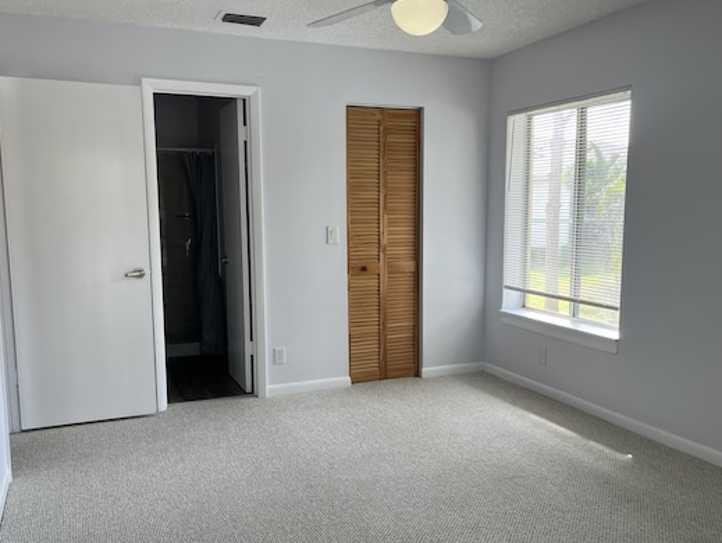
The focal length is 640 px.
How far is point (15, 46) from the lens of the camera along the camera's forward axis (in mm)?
3862

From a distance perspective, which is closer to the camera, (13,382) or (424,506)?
(424,506)

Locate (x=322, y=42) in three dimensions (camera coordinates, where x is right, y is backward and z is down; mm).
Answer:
(-269, -4521, -1588)

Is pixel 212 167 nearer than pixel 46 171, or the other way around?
pixel 46 171

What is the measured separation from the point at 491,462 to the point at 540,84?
2664 mm

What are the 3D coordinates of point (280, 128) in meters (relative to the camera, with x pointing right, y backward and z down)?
(-0.56, -4.51, -0.99)

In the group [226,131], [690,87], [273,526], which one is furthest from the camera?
[226,131]

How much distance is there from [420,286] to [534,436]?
1646 millimetres

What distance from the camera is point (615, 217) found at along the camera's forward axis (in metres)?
3.97

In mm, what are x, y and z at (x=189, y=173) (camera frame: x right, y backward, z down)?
(-1522, -5785, -872)

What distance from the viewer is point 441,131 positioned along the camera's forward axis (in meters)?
5.00

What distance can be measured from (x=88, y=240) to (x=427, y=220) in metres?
2.43

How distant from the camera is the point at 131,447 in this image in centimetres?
367

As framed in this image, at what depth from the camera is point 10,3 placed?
12.0ft

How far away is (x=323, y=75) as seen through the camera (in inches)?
181

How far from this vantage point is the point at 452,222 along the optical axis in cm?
510

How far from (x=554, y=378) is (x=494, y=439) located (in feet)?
3.22

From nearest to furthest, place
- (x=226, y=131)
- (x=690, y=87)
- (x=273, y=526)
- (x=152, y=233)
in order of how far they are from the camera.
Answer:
(x=273, y=526) → (x=690, y=87) → (x=152, y=233) → (x=226, y=131)

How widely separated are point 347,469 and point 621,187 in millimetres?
2351

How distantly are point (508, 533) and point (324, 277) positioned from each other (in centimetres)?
248

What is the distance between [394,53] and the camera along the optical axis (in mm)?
4801

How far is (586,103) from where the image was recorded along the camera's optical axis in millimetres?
4192

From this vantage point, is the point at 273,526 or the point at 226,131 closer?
the point at 273,526
